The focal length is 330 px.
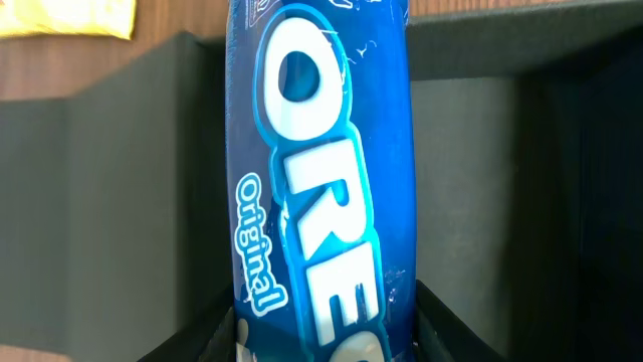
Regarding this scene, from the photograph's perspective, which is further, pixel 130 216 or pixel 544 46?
pixel 130 216

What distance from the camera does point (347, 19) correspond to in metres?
0.071

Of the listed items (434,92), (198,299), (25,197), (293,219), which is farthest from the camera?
(25,197)

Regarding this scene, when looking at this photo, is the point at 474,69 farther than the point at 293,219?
Yes

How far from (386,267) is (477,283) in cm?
14.2

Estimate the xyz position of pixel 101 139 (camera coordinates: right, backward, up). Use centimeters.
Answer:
(-17.0, -24.7, 3.2)

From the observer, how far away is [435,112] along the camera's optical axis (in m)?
0.191

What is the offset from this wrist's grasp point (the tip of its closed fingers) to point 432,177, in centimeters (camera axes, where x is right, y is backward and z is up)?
(6.5, -9.6, 3.6)

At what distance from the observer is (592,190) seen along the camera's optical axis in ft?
0.531

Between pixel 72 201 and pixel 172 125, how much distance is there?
4.22 inches

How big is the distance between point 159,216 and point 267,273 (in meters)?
0.196

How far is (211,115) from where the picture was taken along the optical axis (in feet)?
0.736

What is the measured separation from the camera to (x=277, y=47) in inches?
2.80

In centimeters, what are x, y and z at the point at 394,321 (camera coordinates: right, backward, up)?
(1.6, -7.2, -3.1)

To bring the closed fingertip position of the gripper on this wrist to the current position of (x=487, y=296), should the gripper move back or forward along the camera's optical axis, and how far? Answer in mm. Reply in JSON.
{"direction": "forward", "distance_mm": 89}

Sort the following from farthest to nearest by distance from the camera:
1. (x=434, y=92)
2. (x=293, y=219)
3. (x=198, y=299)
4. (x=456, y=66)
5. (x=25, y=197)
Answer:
(x=25, y=197)
(x=198, y=299)
(x=434, y=92)
(x=456, y=66)
(x=293, y=219)

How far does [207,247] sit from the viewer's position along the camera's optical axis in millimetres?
226

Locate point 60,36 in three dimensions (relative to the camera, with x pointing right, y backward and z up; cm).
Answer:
(-20.9, -25.6, 11.5)

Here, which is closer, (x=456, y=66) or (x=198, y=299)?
(x=456, y=66)

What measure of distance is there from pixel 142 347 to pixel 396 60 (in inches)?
10.62

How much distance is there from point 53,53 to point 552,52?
1.118ft

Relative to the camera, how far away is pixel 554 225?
0.577 feet

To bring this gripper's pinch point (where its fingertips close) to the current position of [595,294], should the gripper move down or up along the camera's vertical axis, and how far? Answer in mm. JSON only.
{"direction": "down", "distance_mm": 23}

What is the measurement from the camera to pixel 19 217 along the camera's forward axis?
0.267m

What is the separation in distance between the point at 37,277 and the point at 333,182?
31.3 cm

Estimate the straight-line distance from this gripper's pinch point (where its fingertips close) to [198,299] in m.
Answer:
0.166

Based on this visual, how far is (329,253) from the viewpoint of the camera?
2.71 inches
